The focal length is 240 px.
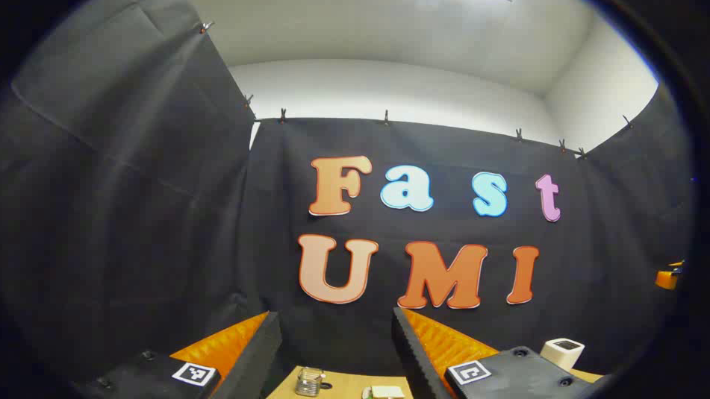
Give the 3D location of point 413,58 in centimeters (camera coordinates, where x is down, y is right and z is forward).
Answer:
(-200.4, 79.4, 244.9)

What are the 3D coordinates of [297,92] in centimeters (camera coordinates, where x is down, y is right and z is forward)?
(-142.7, -64.2, 248.0)

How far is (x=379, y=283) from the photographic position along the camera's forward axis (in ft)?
2.741

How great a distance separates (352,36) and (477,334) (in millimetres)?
3235

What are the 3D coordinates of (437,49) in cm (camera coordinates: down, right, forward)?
(-203.6, 105.7, 220.4)

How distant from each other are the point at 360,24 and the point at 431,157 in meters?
2.265

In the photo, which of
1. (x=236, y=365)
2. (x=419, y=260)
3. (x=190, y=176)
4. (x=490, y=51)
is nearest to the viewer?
(x=236, y=365)

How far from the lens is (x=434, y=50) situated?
222.7 cm

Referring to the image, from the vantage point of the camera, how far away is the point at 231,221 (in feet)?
2.801

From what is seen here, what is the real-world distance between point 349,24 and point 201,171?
2604 millimetres

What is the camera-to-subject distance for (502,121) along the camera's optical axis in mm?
2184

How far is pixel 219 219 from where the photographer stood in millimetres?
775

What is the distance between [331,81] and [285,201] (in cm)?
218.9

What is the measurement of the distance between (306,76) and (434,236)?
271.0 centimetres

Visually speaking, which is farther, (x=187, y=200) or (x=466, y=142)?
(x=466, y=142)

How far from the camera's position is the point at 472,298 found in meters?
0.764

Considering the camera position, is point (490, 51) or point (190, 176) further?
point (490, 51)

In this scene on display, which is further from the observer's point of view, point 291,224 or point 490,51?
point 490,51

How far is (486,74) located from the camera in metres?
2.373

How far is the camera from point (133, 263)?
342 mm

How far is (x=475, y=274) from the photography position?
0.792m

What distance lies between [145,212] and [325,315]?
0.733m

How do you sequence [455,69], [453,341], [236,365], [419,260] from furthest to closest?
[455,69], [419,260], [453,341], [236,365]
